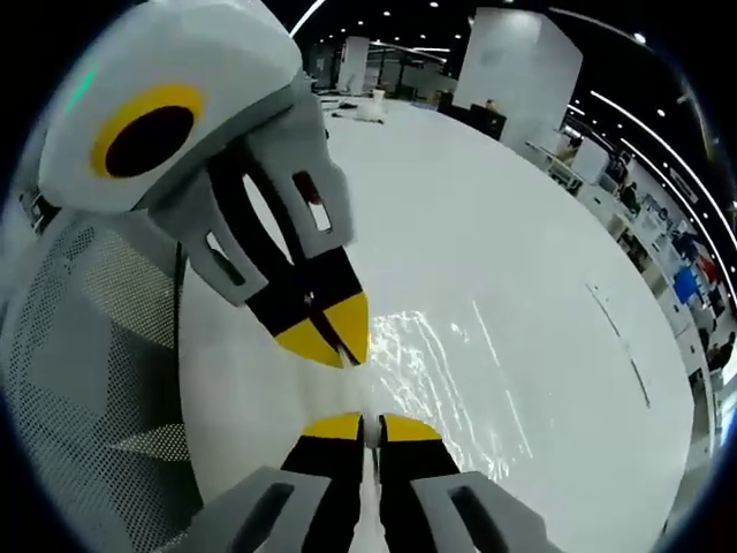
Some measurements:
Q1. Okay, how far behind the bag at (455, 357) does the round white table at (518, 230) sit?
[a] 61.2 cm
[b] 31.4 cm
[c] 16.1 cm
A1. [c]

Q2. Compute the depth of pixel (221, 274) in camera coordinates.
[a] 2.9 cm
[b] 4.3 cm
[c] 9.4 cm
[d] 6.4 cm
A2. [c]

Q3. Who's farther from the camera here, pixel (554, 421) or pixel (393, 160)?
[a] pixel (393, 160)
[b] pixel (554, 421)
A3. [a]

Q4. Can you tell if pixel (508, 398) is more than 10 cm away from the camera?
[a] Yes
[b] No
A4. [a]

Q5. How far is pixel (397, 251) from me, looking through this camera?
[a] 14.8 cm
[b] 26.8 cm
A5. [b]

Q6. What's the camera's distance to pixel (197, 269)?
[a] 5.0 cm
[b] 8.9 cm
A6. [b]

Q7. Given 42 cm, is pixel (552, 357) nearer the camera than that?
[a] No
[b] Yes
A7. [b]

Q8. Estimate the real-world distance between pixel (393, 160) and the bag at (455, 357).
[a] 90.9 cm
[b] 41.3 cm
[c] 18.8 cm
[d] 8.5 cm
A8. [b]

